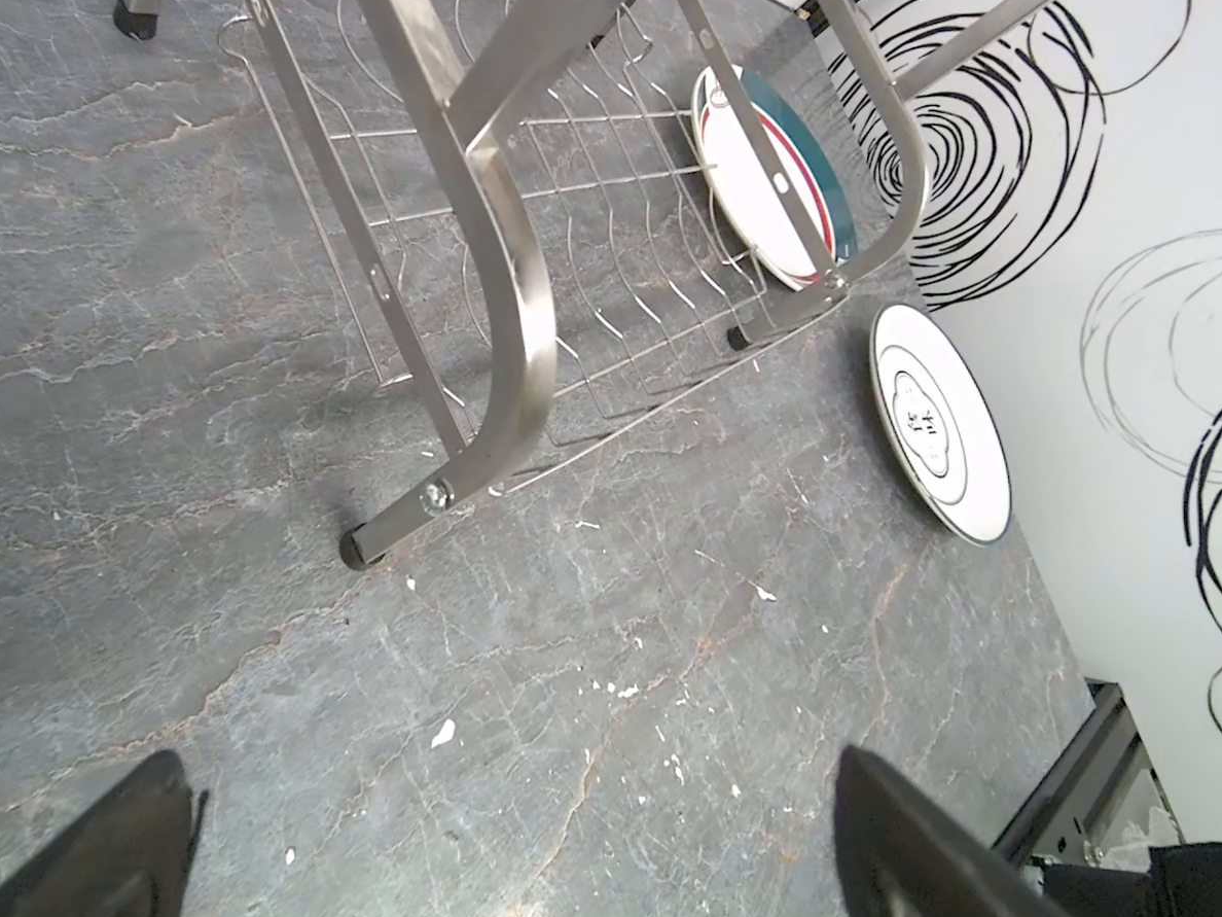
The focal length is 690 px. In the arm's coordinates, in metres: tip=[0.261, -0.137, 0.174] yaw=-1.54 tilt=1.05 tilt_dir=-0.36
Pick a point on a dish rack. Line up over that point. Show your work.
Dish rack: pixel (516, 295)
Going straight down, the gripper lands at: (210, 774)
Offset right in the picture ≈ 0.016 m
Offset up in the picture ≈ 0.093 m
Picture right, in the arm's axes = (cos(yaw), sin(yaw)) = (cos(-1.54), sin(-1.54)) = (0.031, -1.000)
Picture up, in the arm's axes = (-sin(yaw), cos(yaw)) = (1.000, 0.031)
Move = offset right × picture right + offset up × picture up = 0.016 × (0.031, -1.000) + 0.093 × (1.000, 0.031) = (0.093, -0.013) m
Target = tip + move = (0.261, -0.137) + (0.093, -0.013) = (0.354, -0.150) m
Length of the move = √(0.093² + (-0.013)²) = 0.094 m
Already lined up (within 0.02 m)? 0.094 ≥ 0.02, so no
